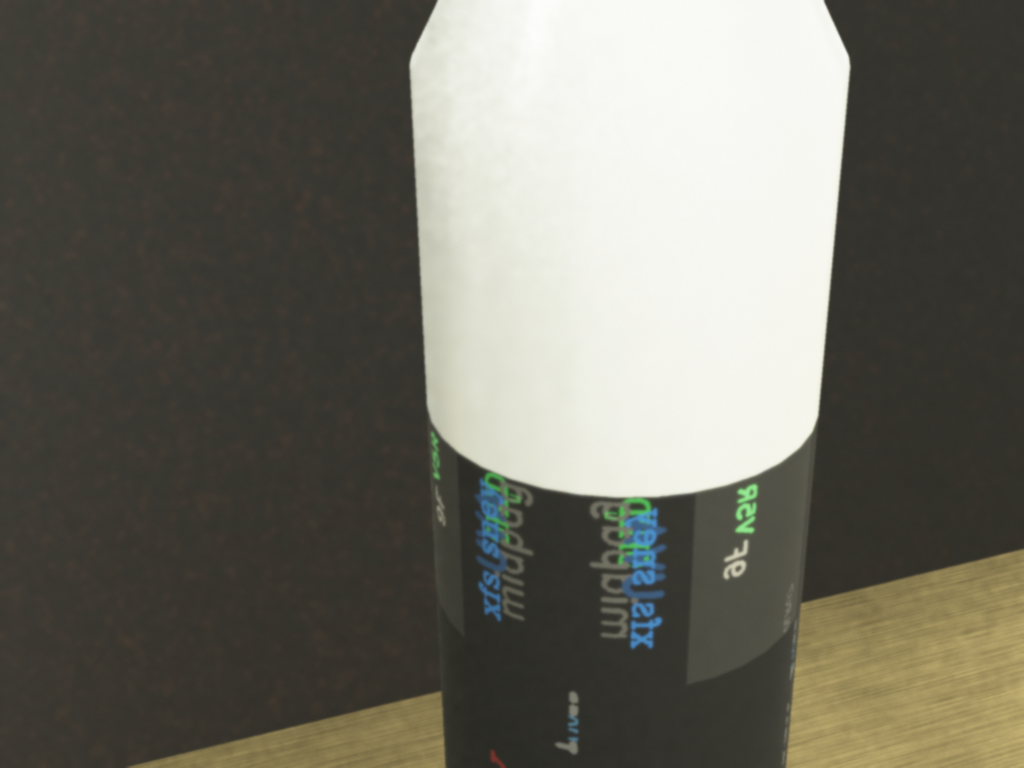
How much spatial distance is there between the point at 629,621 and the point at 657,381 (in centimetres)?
5.7

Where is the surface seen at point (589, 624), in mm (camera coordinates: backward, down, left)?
(-304, 51, -16)

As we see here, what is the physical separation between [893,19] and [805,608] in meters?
0.44

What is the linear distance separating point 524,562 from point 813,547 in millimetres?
708

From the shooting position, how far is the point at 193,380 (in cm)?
77.0

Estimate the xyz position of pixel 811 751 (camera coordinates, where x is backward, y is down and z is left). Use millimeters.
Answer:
(-447, 114, -93)

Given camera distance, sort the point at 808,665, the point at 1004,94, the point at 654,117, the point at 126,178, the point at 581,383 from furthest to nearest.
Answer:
the point at 1004,94 > the point at 126,178 > the point at 808,665 > the point at 581,383 > the point at 654,117

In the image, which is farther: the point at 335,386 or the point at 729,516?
the point at 335,386

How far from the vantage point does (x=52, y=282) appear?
2.365ft

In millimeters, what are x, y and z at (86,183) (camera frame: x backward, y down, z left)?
(-705, -98, 208)

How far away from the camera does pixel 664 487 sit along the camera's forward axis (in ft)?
0.95

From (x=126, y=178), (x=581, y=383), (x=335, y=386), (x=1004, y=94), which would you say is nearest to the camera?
(x=581, y=383)

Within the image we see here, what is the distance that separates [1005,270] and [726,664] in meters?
0.69

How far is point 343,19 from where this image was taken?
0.71 metres

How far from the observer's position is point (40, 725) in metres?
0.83

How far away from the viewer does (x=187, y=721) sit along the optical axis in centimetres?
86.4

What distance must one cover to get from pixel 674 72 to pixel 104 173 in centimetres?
50.9

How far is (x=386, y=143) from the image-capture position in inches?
29.49

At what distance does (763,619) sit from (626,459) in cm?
5.9

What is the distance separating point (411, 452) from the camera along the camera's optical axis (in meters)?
0.84

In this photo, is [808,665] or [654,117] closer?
[654,117]

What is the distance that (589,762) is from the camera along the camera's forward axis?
322 millimetres

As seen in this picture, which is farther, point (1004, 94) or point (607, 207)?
point (1004, 94)
